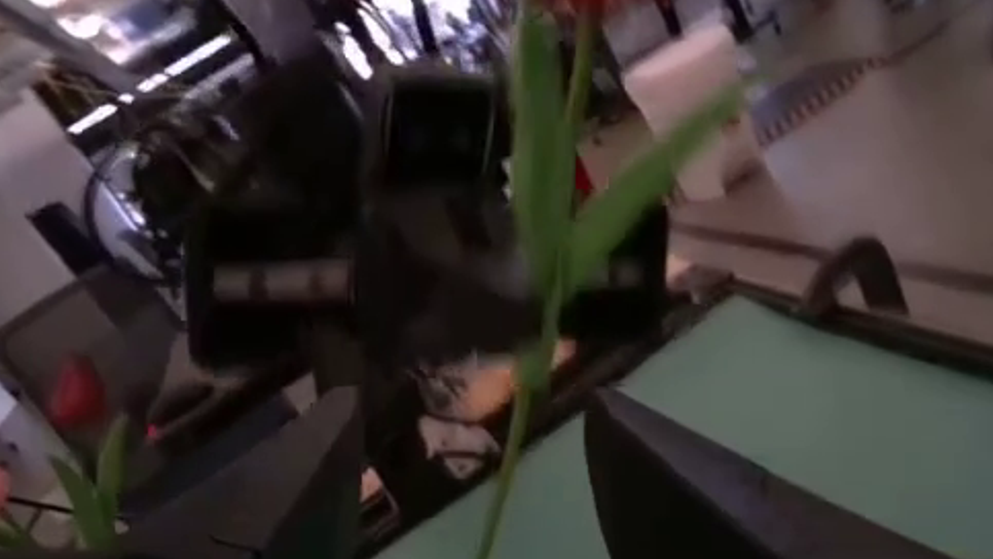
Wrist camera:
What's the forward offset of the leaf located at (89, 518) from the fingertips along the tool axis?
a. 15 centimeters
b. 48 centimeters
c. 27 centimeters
c
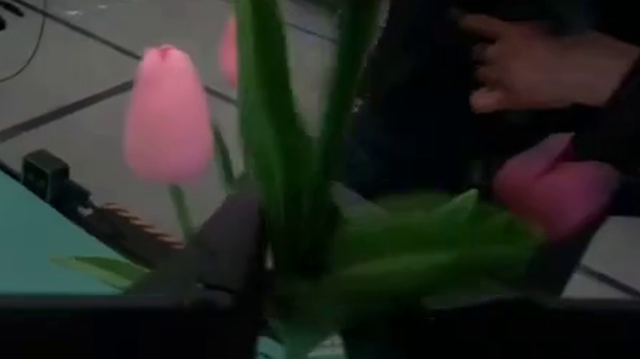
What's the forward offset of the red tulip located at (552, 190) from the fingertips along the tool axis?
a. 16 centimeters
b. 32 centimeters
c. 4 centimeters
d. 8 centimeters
d
